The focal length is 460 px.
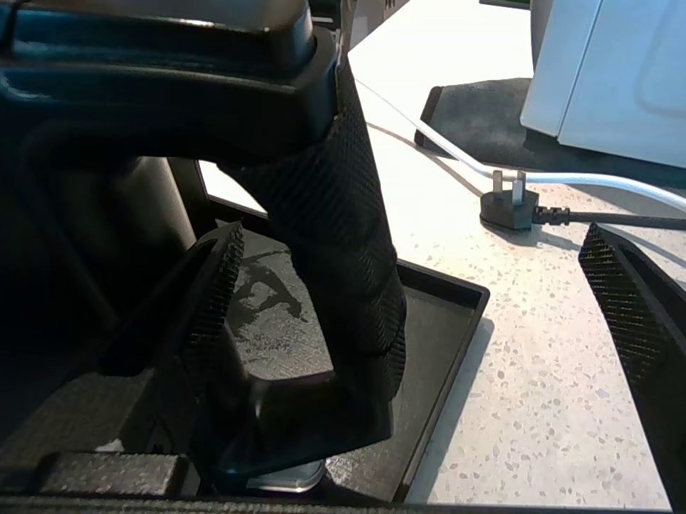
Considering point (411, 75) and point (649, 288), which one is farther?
point (411, 75)

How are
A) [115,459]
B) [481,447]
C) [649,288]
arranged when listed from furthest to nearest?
[481,447]
[649,288]
[115,459]

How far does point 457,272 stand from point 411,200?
0.235 feet

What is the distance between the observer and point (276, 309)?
269mm

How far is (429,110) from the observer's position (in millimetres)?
385

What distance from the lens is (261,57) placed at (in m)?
0.070

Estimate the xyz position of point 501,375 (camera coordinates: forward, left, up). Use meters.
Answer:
(0.236, -0.084, -0.063)

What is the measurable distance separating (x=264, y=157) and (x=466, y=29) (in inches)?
23.46

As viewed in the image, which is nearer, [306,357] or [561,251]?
[306,357]

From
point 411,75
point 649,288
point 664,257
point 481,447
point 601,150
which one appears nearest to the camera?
point 649,288

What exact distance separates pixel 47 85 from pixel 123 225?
36 mm

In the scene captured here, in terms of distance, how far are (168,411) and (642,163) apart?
39.1 centimetres

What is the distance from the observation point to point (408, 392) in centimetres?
22.9

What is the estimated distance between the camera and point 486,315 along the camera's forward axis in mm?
263

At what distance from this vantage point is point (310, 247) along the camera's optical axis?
9.7 centimetres

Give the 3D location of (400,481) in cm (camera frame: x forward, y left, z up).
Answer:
(19.4, -2.5, -9.6)

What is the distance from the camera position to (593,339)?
0.818 feet

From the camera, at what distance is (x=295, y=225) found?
0.093m

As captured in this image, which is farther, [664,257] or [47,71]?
[664,257]

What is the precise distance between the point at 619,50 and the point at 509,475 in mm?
277

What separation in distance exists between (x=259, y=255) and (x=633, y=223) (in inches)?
9.41

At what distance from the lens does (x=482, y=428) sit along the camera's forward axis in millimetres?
218

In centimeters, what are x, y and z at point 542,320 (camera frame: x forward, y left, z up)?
(26.0, -11.7, -3.7)
